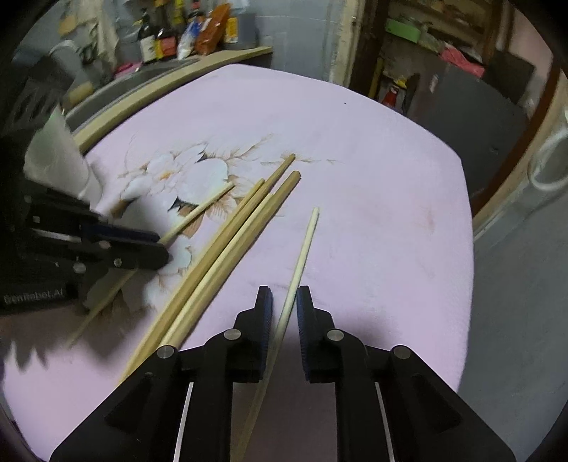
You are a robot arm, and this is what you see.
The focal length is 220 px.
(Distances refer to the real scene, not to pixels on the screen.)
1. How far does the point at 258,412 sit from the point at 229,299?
about 70 millimetres
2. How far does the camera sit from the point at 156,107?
about 257 millimetres
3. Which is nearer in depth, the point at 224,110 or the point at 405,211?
the point at 405,211
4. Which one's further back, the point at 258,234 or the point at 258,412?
the point at 258,234
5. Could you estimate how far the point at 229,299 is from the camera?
about 125 millimetres
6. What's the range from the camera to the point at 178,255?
about 140 millimetres
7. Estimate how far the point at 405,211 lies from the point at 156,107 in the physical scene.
about 364 millimetres
